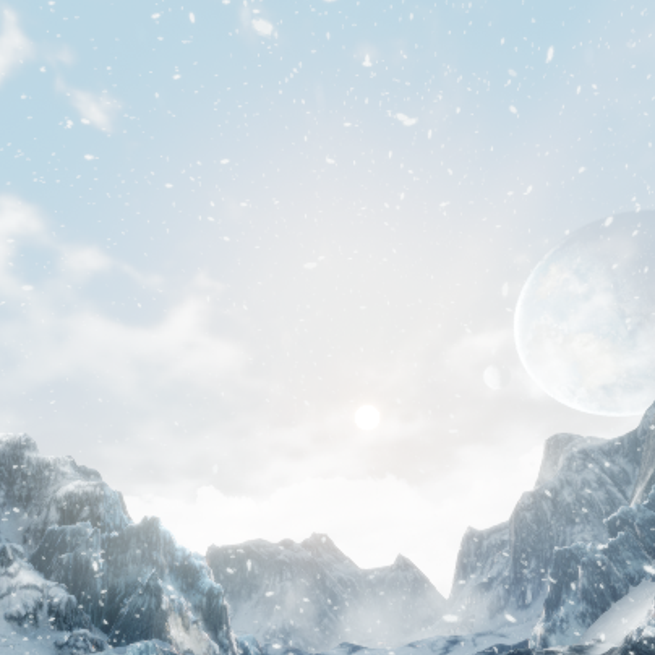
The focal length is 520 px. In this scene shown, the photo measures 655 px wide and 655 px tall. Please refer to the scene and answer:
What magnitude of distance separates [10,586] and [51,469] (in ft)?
47.0

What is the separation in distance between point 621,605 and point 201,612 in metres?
30.6

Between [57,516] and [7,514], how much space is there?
3610 mm

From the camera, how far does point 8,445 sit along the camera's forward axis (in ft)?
140

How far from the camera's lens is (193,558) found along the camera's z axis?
3702 centimetres

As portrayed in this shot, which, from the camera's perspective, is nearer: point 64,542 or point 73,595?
point 73,595

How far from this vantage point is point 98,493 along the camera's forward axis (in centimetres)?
3811

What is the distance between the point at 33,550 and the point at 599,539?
74.6 meters

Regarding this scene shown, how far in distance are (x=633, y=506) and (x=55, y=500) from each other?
4938cm

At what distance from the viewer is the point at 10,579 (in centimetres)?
2887

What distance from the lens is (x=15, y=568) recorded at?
97.3 feet

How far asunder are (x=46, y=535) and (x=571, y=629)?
38.1 m

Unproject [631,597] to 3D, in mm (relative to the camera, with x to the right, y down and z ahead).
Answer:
(22951, 20450, 35344)

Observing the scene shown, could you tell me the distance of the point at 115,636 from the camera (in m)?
28.0

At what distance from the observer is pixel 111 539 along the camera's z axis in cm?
3441

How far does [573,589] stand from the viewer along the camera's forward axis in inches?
1546

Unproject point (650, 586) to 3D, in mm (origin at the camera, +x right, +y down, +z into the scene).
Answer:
(24400, 19579, 35341)

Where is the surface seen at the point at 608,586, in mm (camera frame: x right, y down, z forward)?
(22449, 20719, 37583)

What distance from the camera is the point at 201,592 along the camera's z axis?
3461 cm

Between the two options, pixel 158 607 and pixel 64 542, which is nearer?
pixel 158 607
